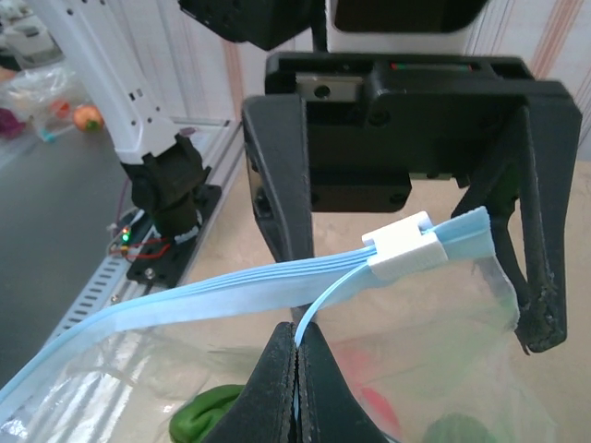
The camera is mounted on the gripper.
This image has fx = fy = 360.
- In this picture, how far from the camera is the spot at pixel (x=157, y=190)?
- 43.4 cm
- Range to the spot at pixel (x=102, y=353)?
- 40.5 cm
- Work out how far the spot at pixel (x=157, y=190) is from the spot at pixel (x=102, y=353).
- 19.4 cm
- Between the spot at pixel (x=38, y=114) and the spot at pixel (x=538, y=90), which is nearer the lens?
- the spot at pixel (x=538, y=90)
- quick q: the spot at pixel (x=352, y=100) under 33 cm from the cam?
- yes
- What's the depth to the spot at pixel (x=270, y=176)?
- 11.6 cm
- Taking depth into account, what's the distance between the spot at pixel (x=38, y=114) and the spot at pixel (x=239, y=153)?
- 42.2 cm
